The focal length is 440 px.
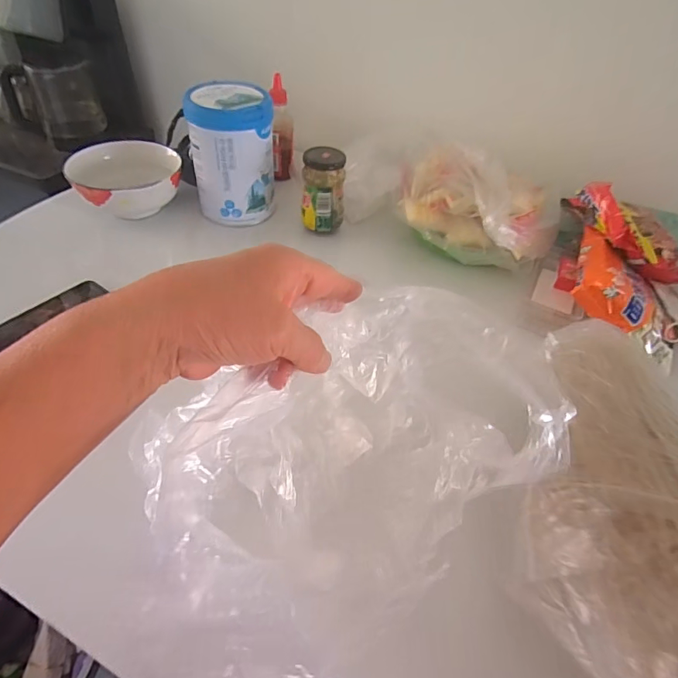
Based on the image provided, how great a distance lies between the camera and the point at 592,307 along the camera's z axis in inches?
21.83

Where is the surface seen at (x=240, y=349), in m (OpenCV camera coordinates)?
(-0.046, 0.005, 0.207)

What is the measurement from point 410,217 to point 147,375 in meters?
0.543

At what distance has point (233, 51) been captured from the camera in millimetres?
1002

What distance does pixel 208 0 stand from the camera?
95.4 centimetres

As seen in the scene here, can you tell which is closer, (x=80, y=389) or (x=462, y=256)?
(x=80, y=389)

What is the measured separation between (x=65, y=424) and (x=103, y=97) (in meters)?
1.098

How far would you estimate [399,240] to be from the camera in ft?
2.463

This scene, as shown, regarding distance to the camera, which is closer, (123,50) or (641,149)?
(641,149)

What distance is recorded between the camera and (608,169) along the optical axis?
0.955 meters

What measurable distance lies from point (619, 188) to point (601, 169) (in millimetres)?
57

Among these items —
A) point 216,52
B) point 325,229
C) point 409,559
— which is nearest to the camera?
point 409,559

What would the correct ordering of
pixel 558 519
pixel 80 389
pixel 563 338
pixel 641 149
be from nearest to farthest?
1. pixel 80 389
2. pixel 558 519
3. pixel 563 338
4. pixel 641 149

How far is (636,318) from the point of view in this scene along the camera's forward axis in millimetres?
551

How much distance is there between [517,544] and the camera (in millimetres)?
365

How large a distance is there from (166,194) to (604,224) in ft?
2.140

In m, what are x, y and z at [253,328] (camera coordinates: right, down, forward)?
(-0.039, -0.005, 0.205)

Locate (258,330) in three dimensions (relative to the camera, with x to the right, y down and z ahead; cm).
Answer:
(-3.7, -0.4, 20.6)

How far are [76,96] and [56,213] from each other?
0.489 meters

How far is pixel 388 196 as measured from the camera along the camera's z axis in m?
0.762

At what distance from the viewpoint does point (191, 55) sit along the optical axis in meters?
1.007

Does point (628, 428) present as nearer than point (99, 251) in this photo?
Yes

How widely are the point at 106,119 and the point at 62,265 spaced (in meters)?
0.506
